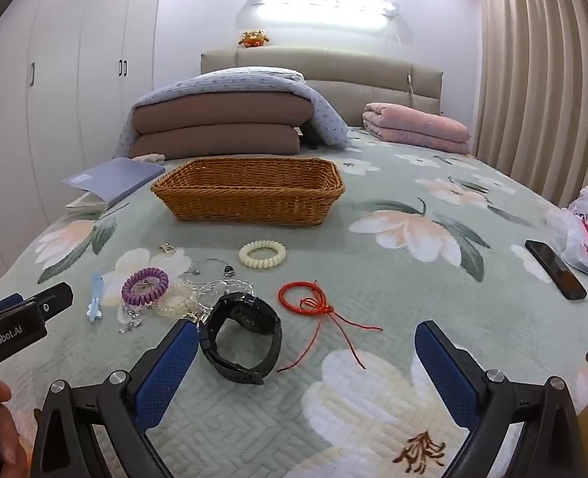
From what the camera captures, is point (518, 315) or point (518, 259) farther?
point (518, 259)

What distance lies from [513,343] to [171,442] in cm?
31.1

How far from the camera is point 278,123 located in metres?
0.781

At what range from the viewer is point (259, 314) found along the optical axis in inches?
7.28

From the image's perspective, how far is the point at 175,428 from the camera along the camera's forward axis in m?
0.126

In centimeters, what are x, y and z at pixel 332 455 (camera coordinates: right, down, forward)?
(2.2, 13.6, 11.8)

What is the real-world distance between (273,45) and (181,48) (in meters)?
0.771

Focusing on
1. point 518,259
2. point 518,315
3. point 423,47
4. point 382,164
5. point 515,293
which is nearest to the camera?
point 518,315

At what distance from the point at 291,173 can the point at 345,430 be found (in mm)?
423

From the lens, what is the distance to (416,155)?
0.957m

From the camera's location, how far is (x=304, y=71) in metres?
1.528

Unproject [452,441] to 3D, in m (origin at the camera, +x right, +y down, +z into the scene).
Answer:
(0.109, 0.142, 0.111)

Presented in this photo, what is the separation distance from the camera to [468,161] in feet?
3.493

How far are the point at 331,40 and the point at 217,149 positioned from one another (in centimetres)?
155.5

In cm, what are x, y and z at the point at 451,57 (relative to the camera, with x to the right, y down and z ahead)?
(133.7, -161.6, 149.5)

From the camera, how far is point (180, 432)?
0.124 m

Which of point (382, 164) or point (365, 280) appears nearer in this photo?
point (365, 280)

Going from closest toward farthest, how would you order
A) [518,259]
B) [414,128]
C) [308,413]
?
[308,413] < [518,259] < [414,128]

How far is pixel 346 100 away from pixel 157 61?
1617 millimetres

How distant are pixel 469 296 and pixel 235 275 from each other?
0.265 meters

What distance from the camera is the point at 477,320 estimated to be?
205 mm

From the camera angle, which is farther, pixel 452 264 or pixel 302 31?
pixel 302 31

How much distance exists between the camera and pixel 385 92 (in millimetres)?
1581
